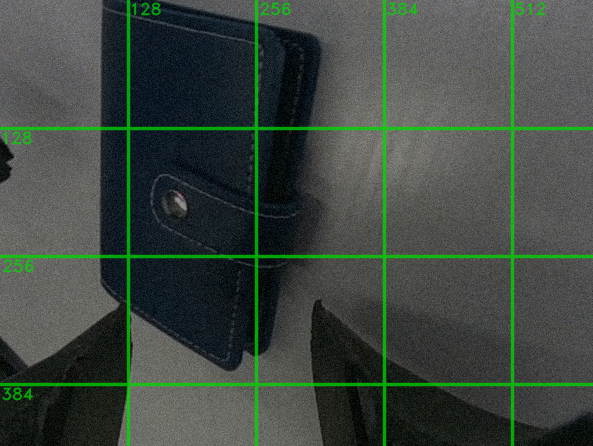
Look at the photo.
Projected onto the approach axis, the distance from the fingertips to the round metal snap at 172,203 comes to 34 mm.
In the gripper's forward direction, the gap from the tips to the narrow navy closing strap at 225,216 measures 23 mm.
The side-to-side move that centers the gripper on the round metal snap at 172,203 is 14 mm left.
